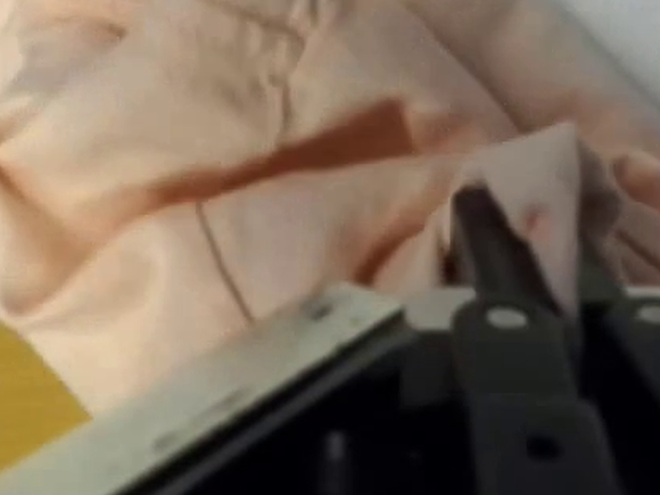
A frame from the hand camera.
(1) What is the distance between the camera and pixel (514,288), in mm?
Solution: That's 138 mm.
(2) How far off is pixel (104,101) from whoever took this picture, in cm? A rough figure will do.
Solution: Estimated at 19 cm.
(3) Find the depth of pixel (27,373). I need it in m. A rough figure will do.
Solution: The depth is 0.48 m.
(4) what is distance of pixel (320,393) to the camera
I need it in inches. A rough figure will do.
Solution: Looks like 4 in.
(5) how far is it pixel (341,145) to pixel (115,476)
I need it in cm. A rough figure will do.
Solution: I'd say 10 cm.
